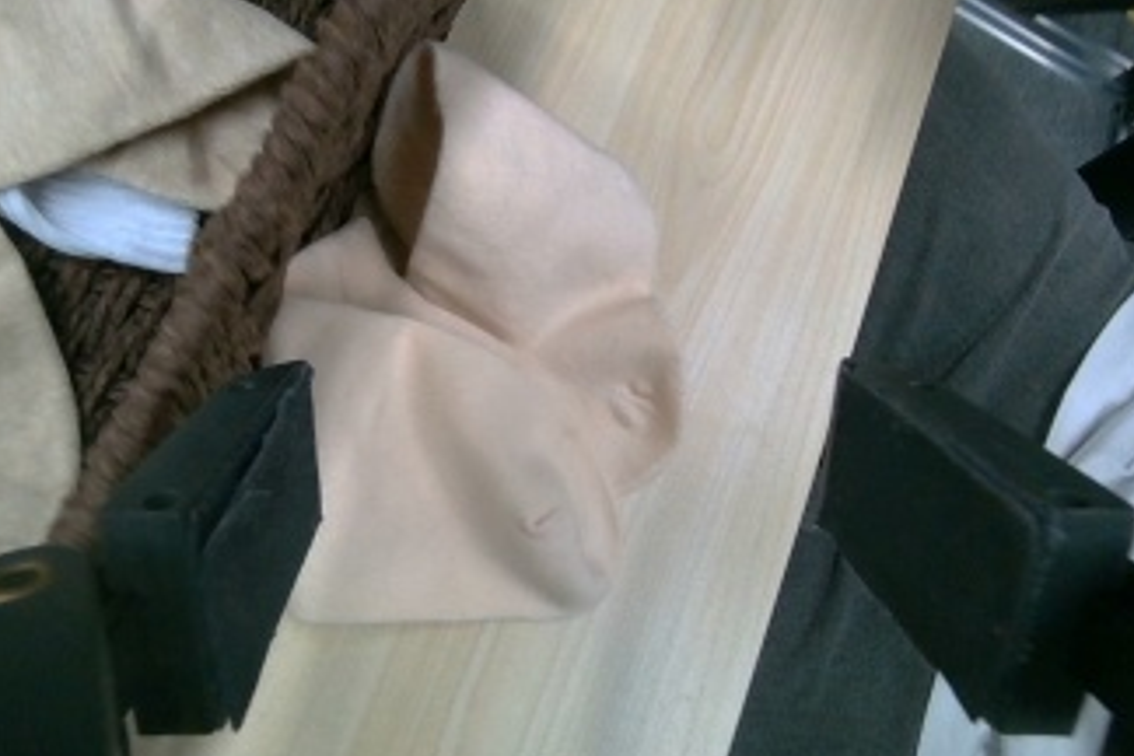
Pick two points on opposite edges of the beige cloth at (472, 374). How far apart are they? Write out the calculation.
Physical span ≈ 14.9 cm
Edge pixels: (465, 60), (478, 616)
Span in pixels = √((478 − 465)² + (616 − 60)²) = 556 px
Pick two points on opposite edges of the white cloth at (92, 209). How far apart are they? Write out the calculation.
Physical span ≈ 2.0 cm
Edge pixels: (81, 253), (101, 175)
Span in pixels = √((101 − 81)² + (253 − 175)²) = 81 px
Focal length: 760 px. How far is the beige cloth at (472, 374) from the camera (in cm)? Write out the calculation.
Distance from the camera = focal length × physical span / span in pixels = 760 × 14.9 / 556 = 20.4 cm
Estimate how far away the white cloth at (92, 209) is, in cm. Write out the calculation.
Distance from the camera = focal length × physical span / span in pixels = 760 × 2.0 / 81 = 18.8 cm
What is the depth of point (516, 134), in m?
0.195
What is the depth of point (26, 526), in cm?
17.7
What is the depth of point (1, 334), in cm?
18.1
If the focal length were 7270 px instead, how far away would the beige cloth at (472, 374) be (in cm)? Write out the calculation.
Distance from the camera = focal length × physical span / span in pixels = 7270 × 14.9 / 556 = 194.8 cm
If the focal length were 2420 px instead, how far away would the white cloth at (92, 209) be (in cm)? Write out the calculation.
Distance from the camera = focal length × physical span / span in pixels = 2420 × 2.0 / 81 = 59.8 cm
